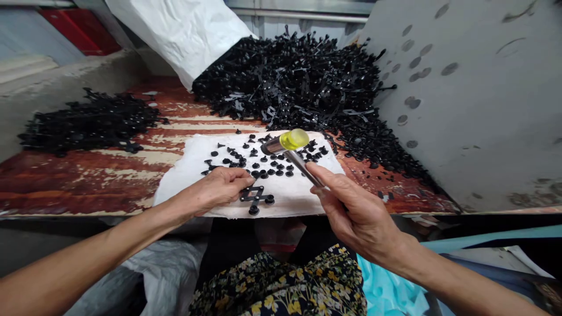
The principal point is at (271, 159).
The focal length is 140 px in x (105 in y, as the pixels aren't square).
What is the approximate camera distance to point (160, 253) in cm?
42.6

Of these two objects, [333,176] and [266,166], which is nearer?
[333,176]

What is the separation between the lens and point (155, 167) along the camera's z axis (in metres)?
0.298

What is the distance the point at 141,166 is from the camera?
30.0 centimetres

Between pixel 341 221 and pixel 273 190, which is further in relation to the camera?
pixel 273 190

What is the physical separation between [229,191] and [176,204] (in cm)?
5.7

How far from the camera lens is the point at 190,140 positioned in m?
0.342

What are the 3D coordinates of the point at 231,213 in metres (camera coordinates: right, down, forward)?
(-0.066, 0.118, 0.225)

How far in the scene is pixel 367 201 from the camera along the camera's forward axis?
0.413 ft

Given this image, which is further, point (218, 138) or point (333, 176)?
point (218, 138)

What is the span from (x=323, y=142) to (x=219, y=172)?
25.9 centimetres

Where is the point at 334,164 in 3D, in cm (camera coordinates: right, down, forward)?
(13.5, 1.4, 29.0)

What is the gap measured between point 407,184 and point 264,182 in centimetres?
30.2

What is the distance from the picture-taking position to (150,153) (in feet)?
1.071

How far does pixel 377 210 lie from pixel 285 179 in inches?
6.18

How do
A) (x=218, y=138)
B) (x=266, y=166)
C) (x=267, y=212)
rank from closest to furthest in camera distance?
(x=267, y=212) < (x=266, y=166) < (x=218, y=138)

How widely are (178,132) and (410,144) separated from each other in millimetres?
603

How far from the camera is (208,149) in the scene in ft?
1.019

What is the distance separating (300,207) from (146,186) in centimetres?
29.8

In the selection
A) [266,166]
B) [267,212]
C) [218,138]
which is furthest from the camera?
[218,138]

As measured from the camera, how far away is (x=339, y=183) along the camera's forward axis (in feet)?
0.437

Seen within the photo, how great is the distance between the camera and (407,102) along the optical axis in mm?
342

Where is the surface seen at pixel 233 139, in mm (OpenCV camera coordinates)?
(-93, -64, 336)
